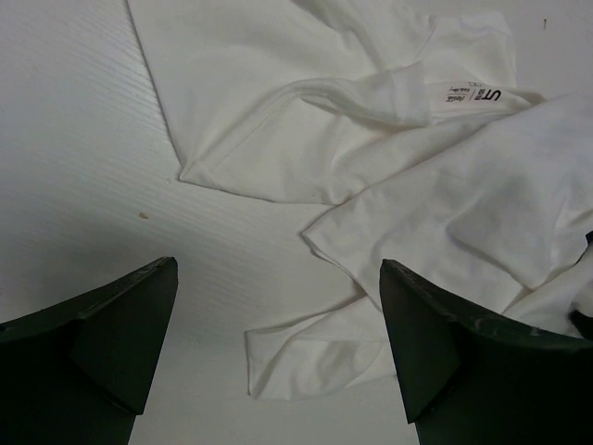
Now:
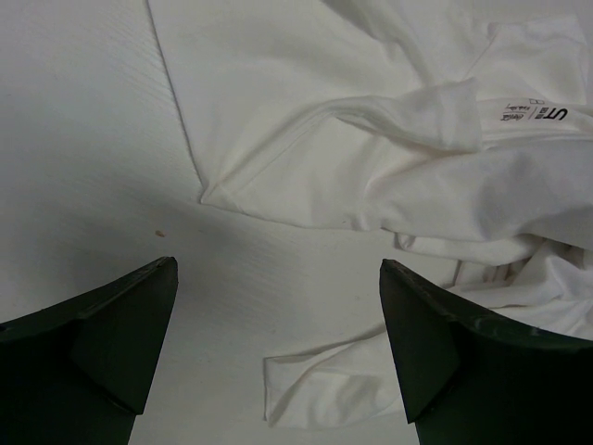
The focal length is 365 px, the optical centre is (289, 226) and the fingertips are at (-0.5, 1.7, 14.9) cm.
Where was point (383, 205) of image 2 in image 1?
[348, 177]
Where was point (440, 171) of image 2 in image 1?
[397, 144]
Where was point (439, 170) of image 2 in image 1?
[396, 143]
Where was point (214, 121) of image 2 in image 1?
[190, 103]
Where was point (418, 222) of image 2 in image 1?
[380, 191]
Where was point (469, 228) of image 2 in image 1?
[424, 195]
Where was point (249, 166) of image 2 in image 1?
[224, 143]
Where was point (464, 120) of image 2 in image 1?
[415, 97]
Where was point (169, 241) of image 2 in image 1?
[152, 223]
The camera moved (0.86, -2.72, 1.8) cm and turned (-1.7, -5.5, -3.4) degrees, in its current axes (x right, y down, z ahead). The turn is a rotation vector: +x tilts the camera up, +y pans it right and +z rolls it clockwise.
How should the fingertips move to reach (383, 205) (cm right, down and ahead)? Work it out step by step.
Match in image 1: (348, 177)
Lens distortion: small
Without the rotation = (348, 177) rotated by (1.7, 5.5, 3.4) degrees = (388, 170)
Disparity in y = 170 - 205 = -35 px
Pixels from centre = 170 - 226 = -56 px
Depth = (focal length * move down - pixels from centre * move ahead) / disparity = (365 * (-2.72) - (-56) * 1.8) / (-35) = (-992.8 - (-100.8)) / (-35) = -892 / (-35) = 25.5 cm
Right of the camera = (x - centre x) * depth / focal length = (383 - 289) * 25.5 / 365 = 6.6 cm
Down from the camera = (y - centre y) * depth / focal length = (205 - 226) * 25.5 / 365 = -1.5 cm
Offset = (right, down, depth) - fingertips = (6.6, -1.5, 25.5) - (-0.5, 1.7, 14.9) = (7.1, -3.2, 10.6) cm
Would the fingertips close on that exact spot? no
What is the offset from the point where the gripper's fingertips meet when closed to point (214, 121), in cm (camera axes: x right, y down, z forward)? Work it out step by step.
Match in image 1: (190, 103)
Lens distortion: small
Without the rotation = (190, 103) rotated by (1.7, 5.5, 3.4) degrees = (234, 89)
Disparity in y = 89 - 121 = -32 px
Pixels from centre = 89 - 226 = -137 px
Depth = (focal length * move down - pixels from centre * move ahead) / disparity = (365 * (-2.72) - (-137) * 1.8) / (-32) = (-992.8 - (-246.6)) / (-32) = -746.2 / (-32) = 23.3 cm
Right of the camera = (x - centre x) * depth / focal length = (214 - 289) * 23.3 / 365 = -4.8 cm
Down from the camera = (y - centre y) * depth / focal length = (121 - 226) * 23.3 / 365 = -6.7 cm
Offset = (right, down, depth) - fingertips = (-4.8, -6.7, 23.3) - (-0.5, 1.7, 14.9) = (-4.3, -8.4, 8.4) cm
Would the fingertips close on that exact spot? no
